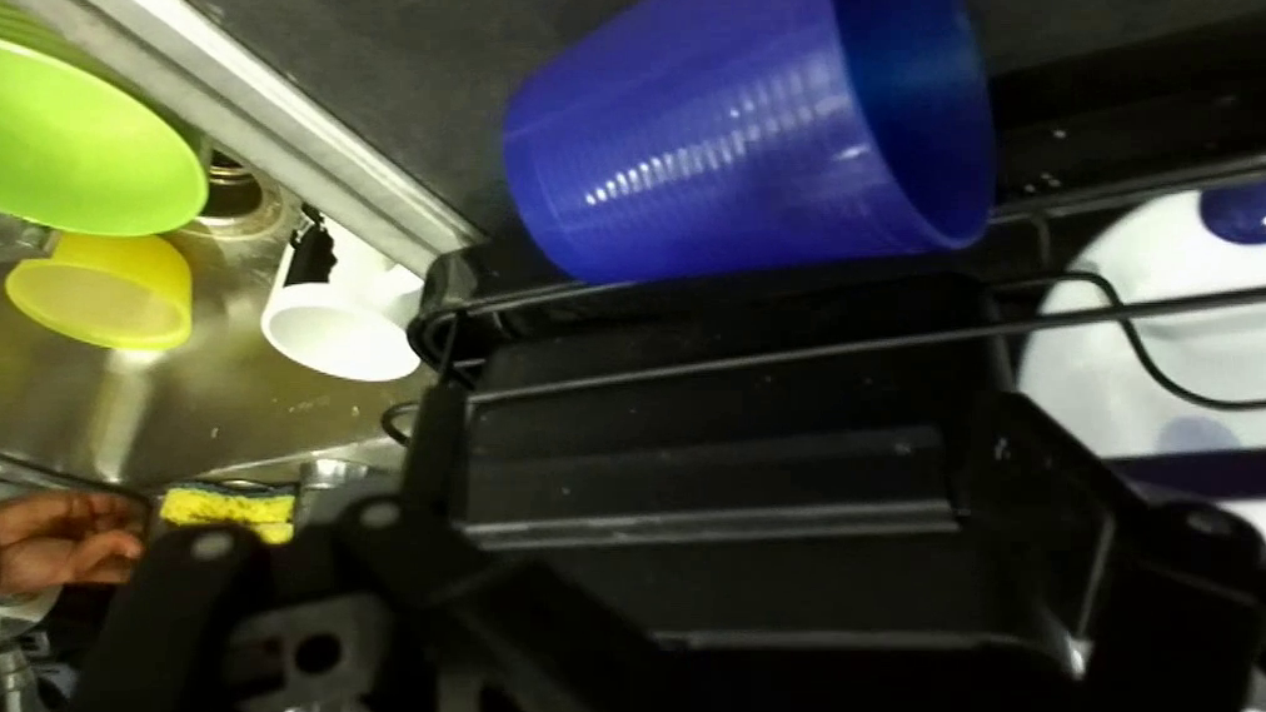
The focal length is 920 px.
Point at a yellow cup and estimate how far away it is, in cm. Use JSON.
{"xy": [105, 288], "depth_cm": 61.0}
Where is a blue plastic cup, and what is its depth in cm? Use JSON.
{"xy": [714, 108], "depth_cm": 18.0}
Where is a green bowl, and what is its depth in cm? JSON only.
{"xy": [20, 133], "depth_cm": 40.4}
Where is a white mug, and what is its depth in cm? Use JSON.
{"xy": [345, 325], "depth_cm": 48.9}
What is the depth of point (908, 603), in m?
0.18
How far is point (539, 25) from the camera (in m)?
0.25
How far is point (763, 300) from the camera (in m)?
0.24
